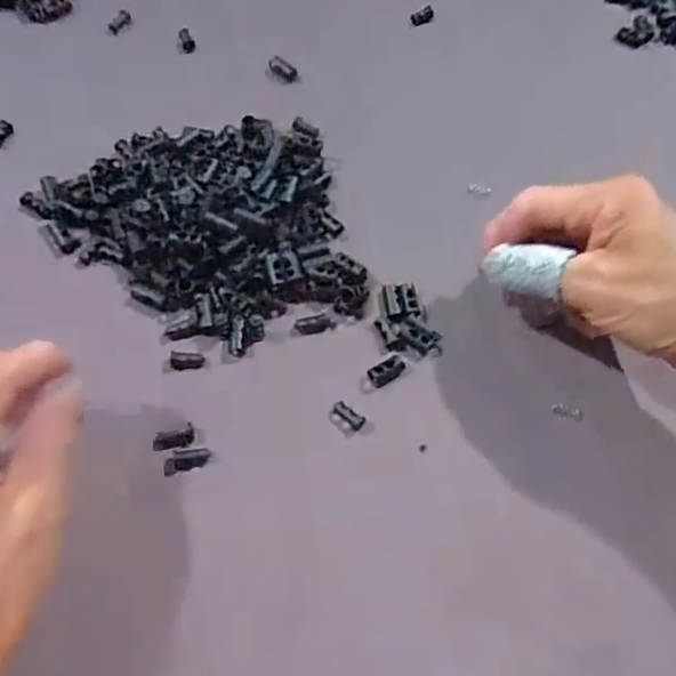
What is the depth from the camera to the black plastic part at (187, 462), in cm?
31.5
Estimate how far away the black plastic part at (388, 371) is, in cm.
34.0
